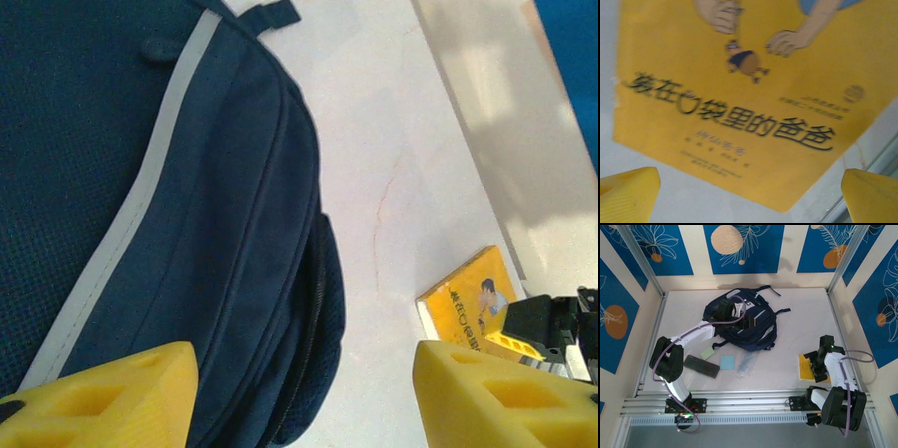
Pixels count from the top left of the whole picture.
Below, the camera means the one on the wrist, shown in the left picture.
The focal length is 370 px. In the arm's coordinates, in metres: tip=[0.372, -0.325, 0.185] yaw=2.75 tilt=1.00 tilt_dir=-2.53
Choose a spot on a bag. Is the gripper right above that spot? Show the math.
Bag: pixel (188, 187)
Where the gripper would land: (130, 356)
Error right in the image ≈ -0.002 m
Error up in the image ≈ 0.081 m
Image right, in the arm's axes = (cos(yaw), sin(yaw)) = (cos(2.75), sin(2.75)) = (-0.924, 0.382)
Image up, in the arm's axes = (-sin(yaw), cos(yaw)) = (-0.382, -0.924)
Move = error right · image right + error up · image up = -0.002 · (-0.924, 0.382) + 0.081 · (-0.382, -0.924) = (-0.029, -0.076) m
Target = tip + move = (0.372, -0.325) + (-0.029, -0.076) = (0.343, -0.401) m
Length of the move = √((-0.029)² + (-0.076)²) = 0.081 m
Lined up (within 0.02 m)? 0.081 ≥ 0.02, so no
